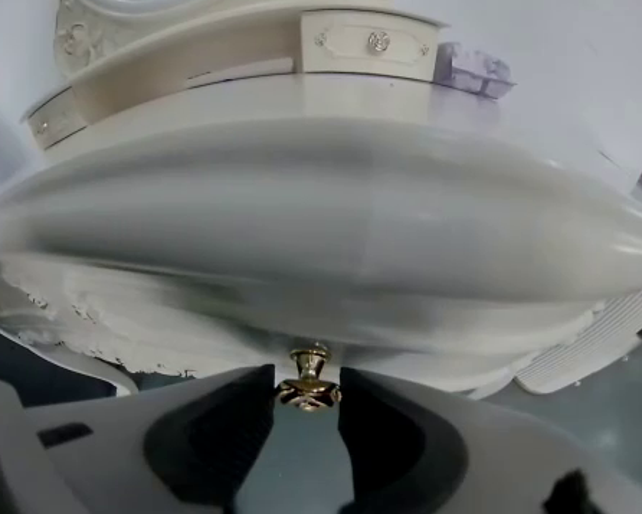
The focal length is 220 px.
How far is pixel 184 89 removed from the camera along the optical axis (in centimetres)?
27.2

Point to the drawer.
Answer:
[403,346]

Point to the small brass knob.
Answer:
(305,380)

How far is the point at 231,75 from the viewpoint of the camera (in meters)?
0.269

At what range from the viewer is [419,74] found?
225 mm

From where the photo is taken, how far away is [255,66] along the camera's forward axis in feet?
0.868
